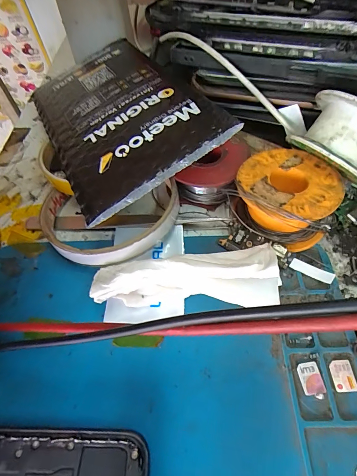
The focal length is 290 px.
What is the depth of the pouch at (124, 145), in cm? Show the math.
Edges: (84, 221), (241, 122)
Real span ≈ 12.1 cm
Span in pixels = √((241 - 84)² + (221 - 122)²) = 186 px
Depth = focal length × real span / span in pixels = 290 × 12.1 / 186 = 18.9 cm
